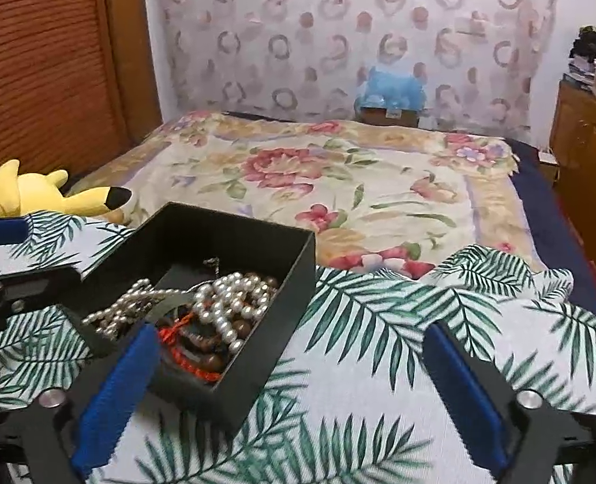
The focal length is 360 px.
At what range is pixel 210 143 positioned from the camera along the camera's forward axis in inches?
49.23

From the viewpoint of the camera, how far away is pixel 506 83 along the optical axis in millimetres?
1552

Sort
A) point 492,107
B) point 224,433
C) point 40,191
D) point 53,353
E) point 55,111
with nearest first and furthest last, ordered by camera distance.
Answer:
point 224,433, point 53,353, point 40,191, point 55,111, point 492,107

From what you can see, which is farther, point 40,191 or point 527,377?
point 40,191

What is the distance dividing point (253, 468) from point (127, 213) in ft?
2.754

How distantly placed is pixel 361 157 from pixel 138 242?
96.4 centimetres

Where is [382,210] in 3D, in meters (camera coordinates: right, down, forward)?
(0.212, -0.077, 0.869)

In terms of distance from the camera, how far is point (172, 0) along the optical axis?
174.6 cm

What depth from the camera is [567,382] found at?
179 mm

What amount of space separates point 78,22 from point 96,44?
126 mm

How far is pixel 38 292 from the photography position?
0.411ft

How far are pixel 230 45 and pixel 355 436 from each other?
85.21 inches

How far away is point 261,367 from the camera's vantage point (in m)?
0.196

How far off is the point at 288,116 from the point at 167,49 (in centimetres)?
93.7

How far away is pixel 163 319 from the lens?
22.6cm

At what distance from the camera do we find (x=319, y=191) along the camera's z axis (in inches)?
37.82

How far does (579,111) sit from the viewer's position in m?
1.282

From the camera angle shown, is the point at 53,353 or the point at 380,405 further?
the point at 53,353

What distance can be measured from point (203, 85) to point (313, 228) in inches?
67.74

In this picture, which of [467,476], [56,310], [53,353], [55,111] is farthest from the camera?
[55,111]

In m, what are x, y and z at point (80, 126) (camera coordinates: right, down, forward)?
(-0.767, -0.404, 1.037)

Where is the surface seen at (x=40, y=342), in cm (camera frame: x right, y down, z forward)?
(-21.3, 8.6, 23.1)

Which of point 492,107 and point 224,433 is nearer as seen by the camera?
point 224,433
